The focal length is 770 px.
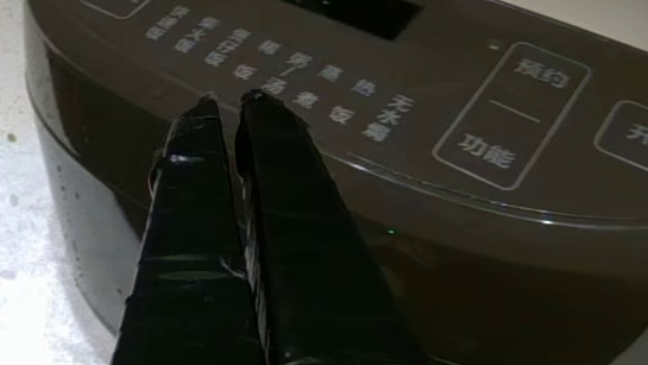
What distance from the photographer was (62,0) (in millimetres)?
209

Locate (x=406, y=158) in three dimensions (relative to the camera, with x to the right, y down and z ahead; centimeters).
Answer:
(1.7, -0.5, 17.3)

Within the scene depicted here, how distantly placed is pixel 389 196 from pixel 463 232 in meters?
0.016

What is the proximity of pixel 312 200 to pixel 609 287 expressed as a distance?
8.0 centimetres

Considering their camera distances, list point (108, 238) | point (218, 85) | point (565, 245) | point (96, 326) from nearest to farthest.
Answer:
point (565, 245) < point (218, 85) < point (108, 238) < point (96, 326)

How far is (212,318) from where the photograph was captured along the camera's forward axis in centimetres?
9.0

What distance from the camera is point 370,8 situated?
0.206 metres

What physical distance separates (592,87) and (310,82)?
2.53 inches

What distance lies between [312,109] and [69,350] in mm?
211

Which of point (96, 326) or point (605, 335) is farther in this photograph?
point (96, 326)

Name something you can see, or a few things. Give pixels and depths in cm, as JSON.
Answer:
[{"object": "dark display", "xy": [338, 0], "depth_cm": 20.8}, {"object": "rice cooker", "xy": [439, 200], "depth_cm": 16.7}]

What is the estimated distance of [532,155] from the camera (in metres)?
0.175

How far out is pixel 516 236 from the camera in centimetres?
16.4

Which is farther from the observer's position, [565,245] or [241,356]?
[565,245]

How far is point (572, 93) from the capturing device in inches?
7.36

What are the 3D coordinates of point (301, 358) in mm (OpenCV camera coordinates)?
(-3, 19, 83)

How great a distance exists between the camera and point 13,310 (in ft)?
1.130

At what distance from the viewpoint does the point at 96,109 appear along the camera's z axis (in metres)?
0.198
